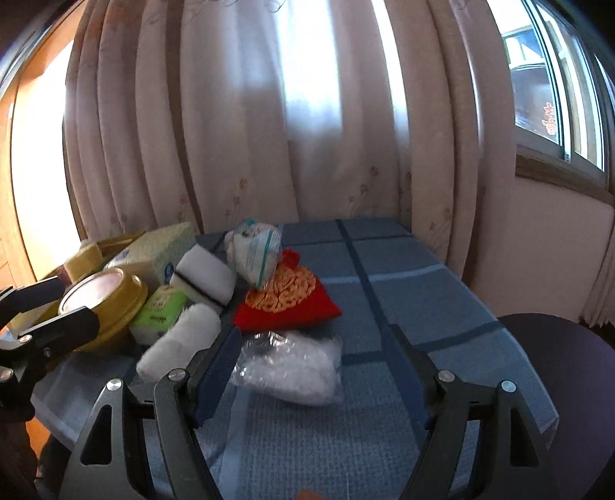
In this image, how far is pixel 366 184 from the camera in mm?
402

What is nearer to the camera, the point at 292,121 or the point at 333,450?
the point at 333,450

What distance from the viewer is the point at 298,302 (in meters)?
0.173

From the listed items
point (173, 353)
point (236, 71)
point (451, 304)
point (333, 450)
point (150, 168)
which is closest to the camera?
point (333, 450)

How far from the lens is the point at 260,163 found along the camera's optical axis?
14.88 inches

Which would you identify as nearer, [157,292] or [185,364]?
[185,364]

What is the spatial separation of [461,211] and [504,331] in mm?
196

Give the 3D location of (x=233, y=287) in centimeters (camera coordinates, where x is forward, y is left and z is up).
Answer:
(21.4, 7.3, -2.2)

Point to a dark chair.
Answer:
[568, 384]

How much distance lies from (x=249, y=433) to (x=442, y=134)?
0.368 metres

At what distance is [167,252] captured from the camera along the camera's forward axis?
248 mm

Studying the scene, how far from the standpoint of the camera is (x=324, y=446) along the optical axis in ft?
0.325

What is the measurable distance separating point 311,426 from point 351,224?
1.124 ft

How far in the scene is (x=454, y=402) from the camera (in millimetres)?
54

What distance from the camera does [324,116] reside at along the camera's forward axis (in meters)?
0.344

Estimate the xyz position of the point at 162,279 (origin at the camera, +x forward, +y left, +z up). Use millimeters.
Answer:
(233, 170, -17)

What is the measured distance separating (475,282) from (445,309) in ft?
0.937

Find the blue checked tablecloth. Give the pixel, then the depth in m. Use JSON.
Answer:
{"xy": [404, 269], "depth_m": 0.257}

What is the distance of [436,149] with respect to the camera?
0.260 meters
